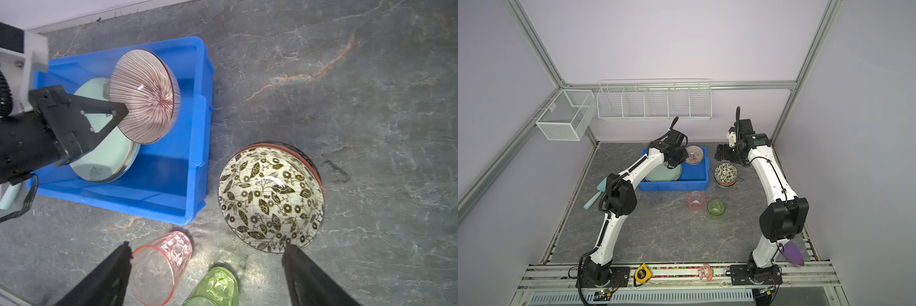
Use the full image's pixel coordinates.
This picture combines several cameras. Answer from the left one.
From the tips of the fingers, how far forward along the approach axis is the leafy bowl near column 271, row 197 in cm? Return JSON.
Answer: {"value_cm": 13.2}
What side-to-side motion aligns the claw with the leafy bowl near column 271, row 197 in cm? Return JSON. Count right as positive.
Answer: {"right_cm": 9.2}
